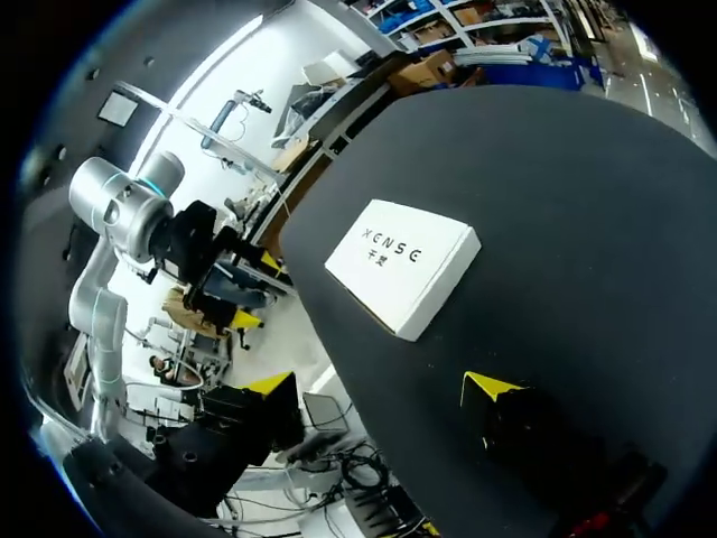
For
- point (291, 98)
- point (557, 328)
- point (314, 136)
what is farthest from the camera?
point (291, 98)

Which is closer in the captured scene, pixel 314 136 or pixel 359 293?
pixel 359 293

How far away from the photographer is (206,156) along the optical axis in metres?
2.06

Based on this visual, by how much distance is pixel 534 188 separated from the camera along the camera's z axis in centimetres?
24.1

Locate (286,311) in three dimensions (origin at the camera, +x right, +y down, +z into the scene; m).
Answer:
(-0.883, 0.245, 2.213)

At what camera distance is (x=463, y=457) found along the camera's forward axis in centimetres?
17.6

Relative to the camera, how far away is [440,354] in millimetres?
245

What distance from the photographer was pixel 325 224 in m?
0.56

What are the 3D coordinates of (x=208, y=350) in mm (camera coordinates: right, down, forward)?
(-2323, 893, 2607)

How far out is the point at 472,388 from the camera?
0.10m

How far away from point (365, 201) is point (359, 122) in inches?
81.15

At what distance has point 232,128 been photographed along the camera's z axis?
205.8cm

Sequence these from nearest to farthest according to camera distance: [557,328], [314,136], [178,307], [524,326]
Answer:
[557,328], [524,326], [314,136], [178,307]

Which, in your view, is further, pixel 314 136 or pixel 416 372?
pixel 314 136

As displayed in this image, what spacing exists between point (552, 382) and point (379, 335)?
0.729 ft

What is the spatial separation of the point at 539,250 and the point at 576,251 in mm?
46

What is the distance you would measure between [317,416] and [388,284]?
95.7cm

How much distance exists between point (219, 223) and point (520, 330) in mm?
3430

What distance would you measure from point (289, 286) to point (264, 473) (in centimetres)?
132.1

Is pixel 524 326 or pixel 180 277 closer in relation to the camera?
pixel 524 326

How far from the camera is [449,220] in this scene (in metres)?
0.27

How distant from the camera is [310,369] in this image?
1.62 m

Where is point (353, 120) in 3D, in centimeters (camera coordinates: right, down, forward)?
(-21.0, -158.7, 184.7)
